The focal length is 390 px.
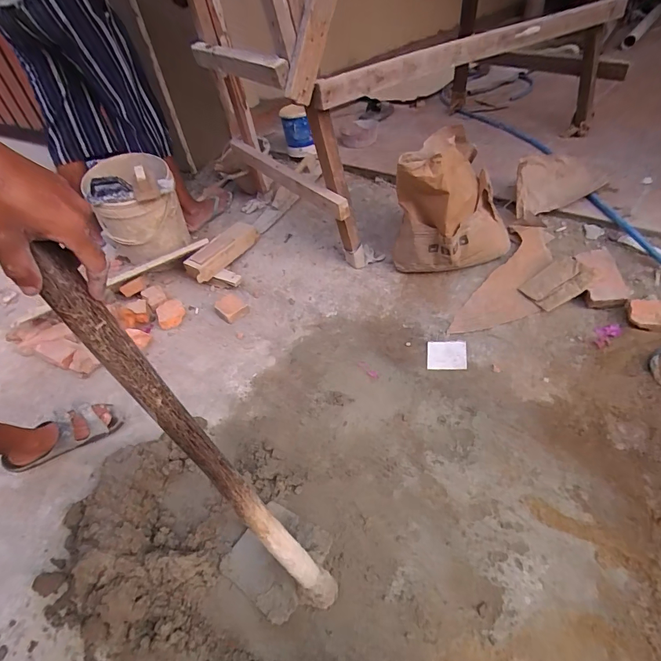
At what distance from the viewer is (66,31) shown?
1205 mm

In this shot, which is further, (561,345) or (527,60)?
(527,60)

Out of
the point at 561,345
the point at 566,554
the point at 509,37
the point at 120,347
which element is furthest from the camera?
the point at 509,37

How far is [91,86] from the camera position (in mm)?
1342

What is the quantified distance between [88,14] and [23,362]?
1.11 meters

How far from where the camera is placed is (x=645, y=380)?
2.862 feet

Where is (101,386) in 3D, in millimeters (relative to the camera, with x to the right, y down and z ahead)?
(-691, 169, 1168)

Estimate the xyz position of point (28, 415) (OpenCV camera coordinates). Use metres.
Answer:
(-0.867, 0.244, 1.112)

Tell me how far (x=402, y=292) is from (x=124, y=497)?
2.987 feet

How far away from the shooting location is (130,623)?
0.69 meters

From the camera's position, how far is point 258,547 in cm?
79.1

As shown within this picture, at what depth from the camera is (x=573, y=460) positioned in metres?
0.85

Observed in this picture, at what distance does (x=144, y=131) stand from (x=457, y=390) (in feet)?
4.76

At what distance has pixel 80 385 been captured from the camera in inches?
46.52

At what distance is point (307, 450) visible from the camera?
0.95m

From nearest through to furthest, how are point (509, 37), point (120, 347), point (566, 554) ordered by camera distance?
point (120, 347)
point (566, 554)
point (509, 37)

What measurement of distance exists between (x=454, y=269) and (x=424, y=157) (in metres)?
0.37

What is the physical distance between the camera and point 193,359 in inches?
47.24

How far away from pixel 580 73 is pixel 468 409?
4.152 ft

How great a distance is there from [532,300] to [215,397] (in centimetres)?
92.1

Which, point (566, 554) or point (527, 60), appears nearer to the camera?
point (566, 554)

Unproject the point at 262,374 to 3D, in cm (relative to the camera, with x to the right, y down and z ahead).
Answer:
(-20.2, 13.2, 115.0)

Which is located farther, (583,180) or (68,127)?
(68,127)
